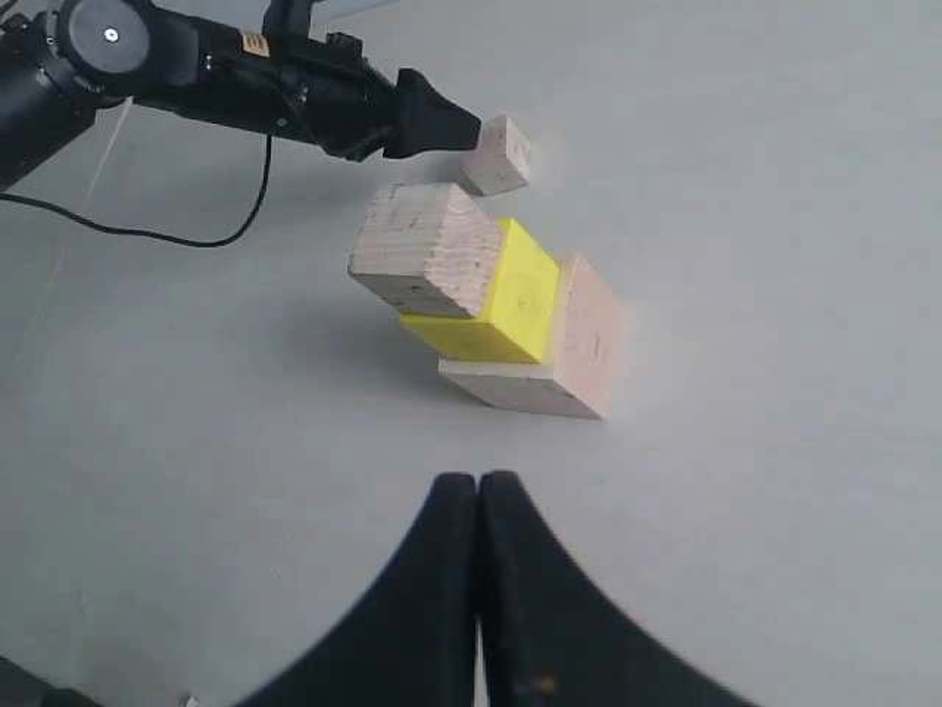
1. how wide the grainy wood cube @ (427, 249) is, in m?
0.067
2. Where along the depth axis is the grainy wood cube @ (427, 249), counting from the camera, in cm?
32.7
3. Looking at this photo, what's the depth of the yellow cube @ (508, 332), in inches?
14.6
